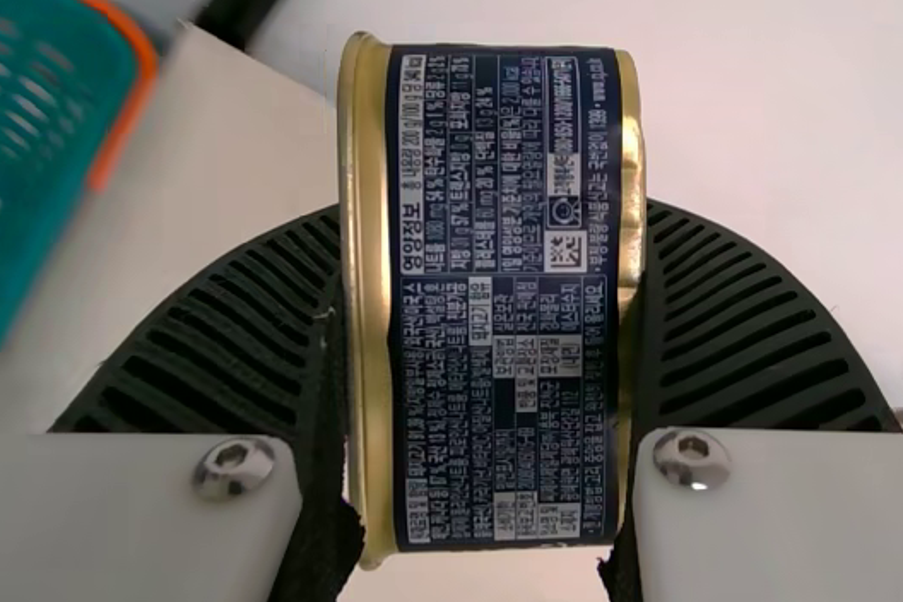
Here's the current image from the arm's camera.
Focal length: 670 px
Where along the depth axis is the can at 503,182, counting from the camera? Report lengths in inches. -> 4.0in
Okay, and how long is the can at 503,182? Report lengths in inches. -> 3.2in
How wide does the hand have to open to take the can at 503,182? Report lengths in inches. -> 1.8in
